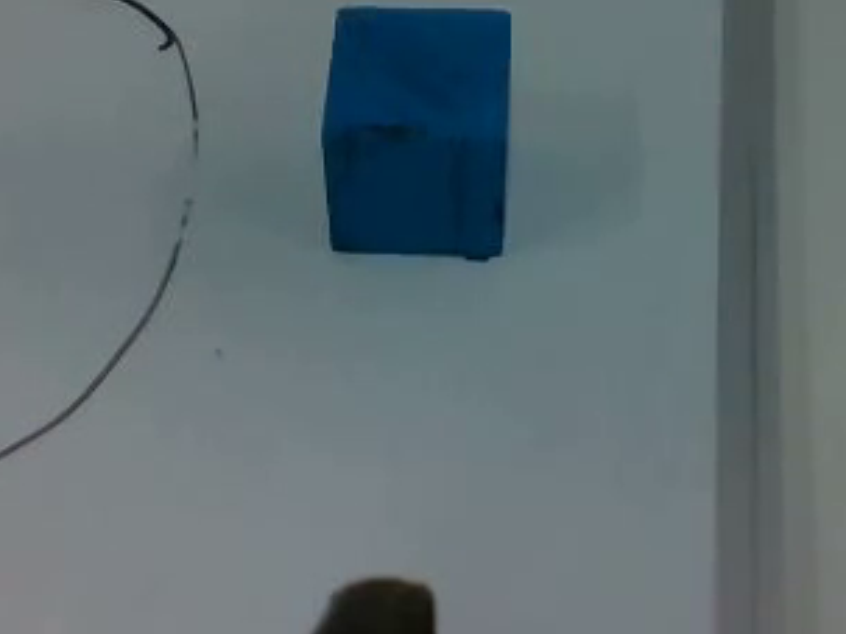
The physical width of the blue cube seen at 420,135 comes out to 49 millimeters.
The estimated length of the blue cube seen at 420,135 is 69 millimeters.
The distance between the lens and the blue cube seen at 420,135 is 448 millimeters.
